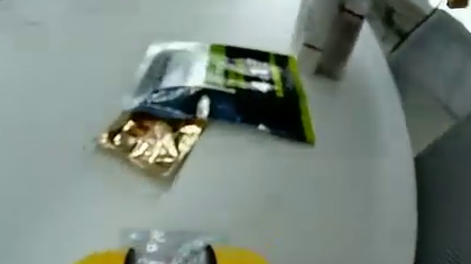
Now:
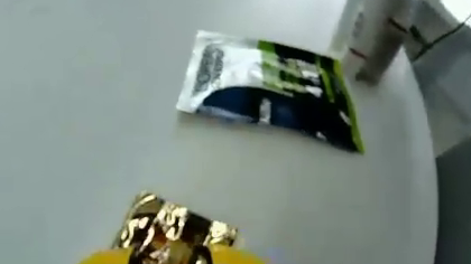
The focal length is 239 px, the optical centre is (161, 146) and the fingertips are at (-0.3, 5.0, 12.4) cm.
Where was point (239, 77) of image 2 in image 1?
[181, 78]
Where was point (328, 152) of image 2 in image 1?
[280, 145]
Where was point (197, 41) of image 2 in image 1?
[150, 49]
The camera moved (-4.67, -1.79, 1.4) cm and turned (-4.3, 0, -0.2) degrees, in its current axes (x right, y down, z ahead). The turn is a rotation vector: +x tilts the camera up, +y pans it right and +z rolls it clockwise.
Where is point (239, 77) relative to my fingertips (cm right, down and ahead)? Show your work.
Same point in image 1: (181, 78)
Lens distortion: too large to triangulate
Depth by eye: about 18.8 cm
Right of the camera: about 6.6 cm
Down from the camera: about -5.8 cm
From the fingertips = (right, down, depth) - fingertips = (6.6, -5.8, 18.8) - (-0.3, 5.0, 12.4) = (6.9, -10.8, 6.4) cm
Would closing now pinch that exact spot? no
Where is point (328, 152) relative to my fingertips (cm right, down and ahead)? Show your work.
Same point in image 1: (280, 145)
Lens distortion: too large to triangulate
Depth by eye: about 14.7 cm
Right of the camera: about 12.5 cm
Down from the camera: about 0.4 cm
From the fingertips = (right, down, depth) - fingertips = (12.5, 0.4, 14.7) - (-0.3, 5.0, 12.4) = (12.8, -4.6, 2.3) cm
Would closing now pinch that exact spot? no
